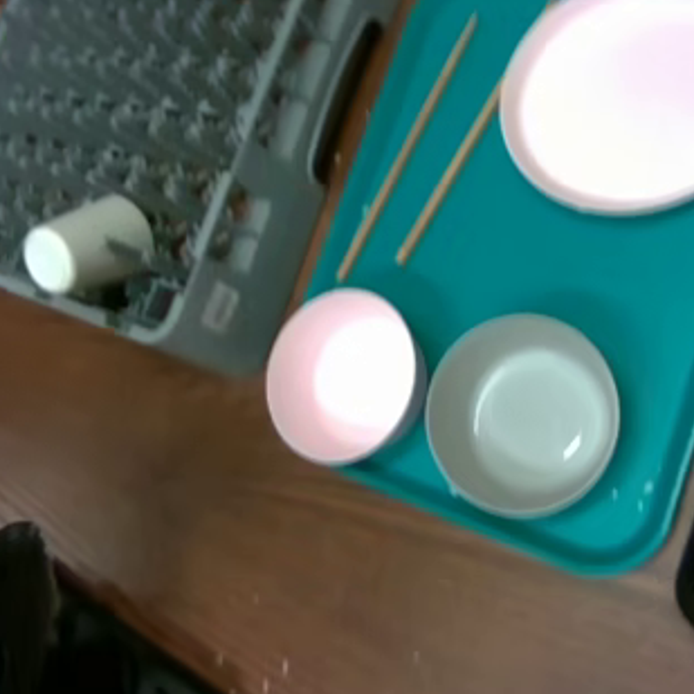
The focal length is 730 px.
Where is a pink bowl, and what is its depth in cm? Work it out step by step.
Pixel: (344, 364)
Opposite edges: (309, 302), (372, 449)
Span in pixels = sqrt((372 - 309)**2 + (449 - 302)**2) = 160 px
Physical span ~ 11.4 cm
Distance = focal length * physical span / span in pixels = 730 * 11.4 / 160 = 52.0 cm
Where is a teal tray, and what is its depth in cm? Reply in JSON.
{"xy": [634, 277], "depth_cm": 47.7}
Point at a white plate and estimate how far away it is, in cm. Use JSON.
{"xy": [643, 84], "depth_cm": 50.4}
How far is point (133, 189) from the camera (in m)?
0.691
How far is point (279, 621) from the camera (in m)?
0.528
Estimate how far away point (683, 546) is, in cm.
42.0
